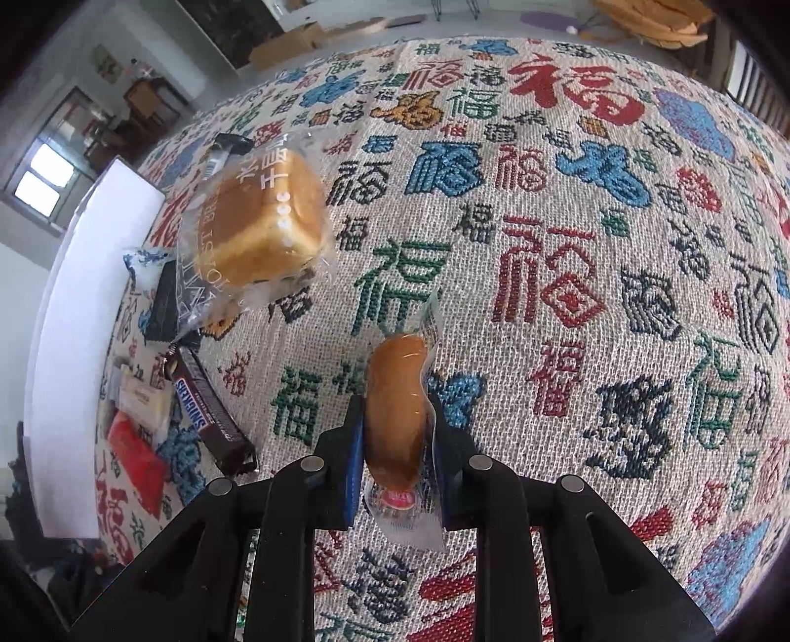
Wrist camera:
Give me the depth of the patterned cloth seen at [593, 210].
0.122m
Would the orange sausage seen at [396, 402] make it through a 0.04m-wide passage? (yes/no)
Yes
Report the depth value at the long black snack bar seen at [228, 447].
0.132m
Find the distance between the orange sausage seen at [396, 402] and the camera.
0.097m
